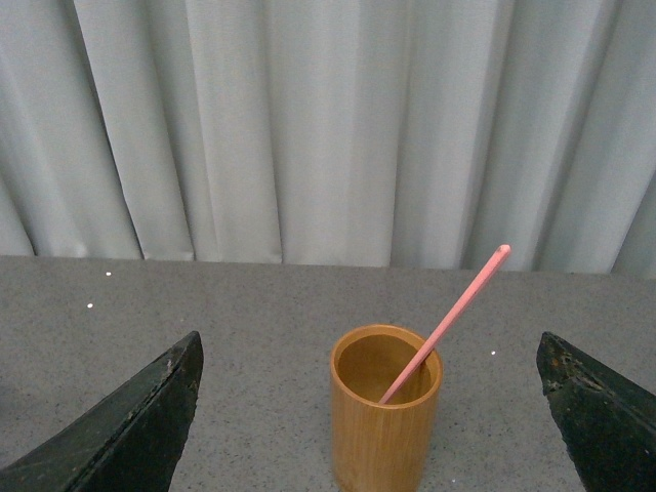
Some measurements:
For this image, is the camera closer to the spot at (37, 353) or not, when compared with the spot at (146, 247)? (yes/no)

yes

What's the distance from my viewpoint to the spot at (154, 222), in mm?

610 mm

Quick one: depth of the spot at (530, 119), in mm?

554 mm

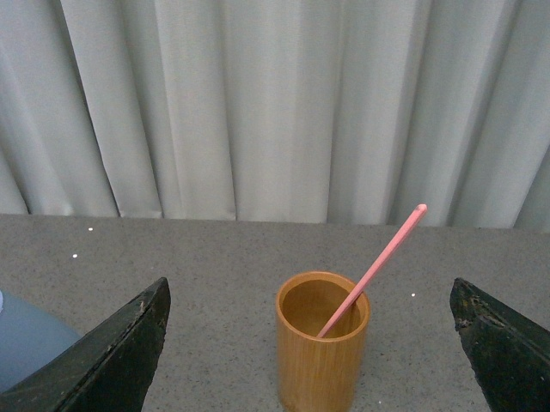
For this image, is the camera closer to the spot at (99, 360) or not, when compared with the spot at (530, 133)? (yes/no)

yes

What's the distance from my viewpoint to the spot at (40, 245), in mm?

576 mm

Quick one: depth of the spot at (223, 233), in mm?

609 mm

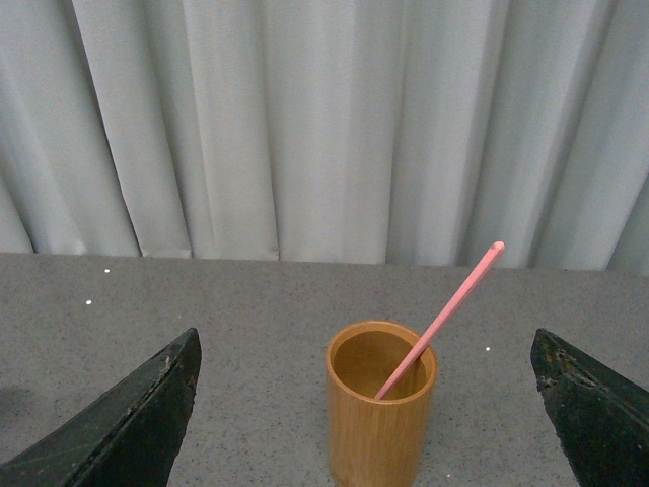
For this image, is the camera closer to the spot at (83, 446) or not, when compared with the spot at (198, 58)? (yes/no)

yes

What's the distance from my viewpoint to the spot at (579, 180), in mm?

605 mm

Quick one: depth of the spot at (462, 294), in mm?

285 mm

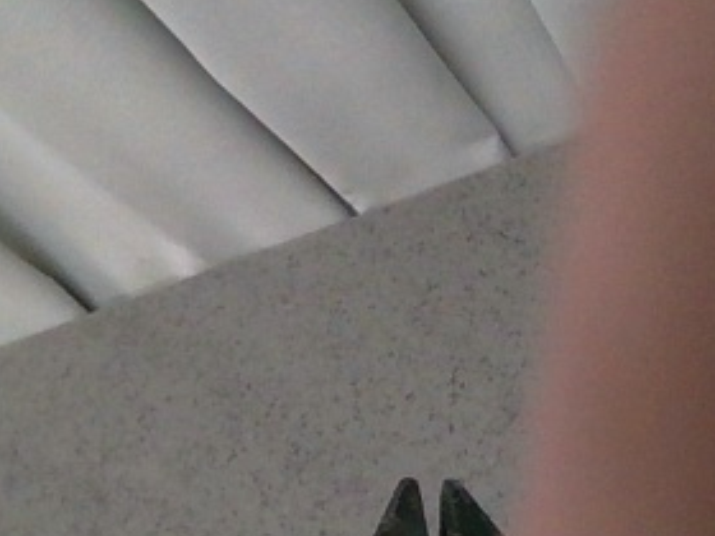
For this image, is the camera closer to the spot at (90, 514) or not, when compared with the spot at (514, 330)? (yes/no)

no

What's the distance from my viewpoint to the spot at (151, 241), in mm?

528 mm

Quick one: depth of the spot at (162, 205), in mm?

495 mm

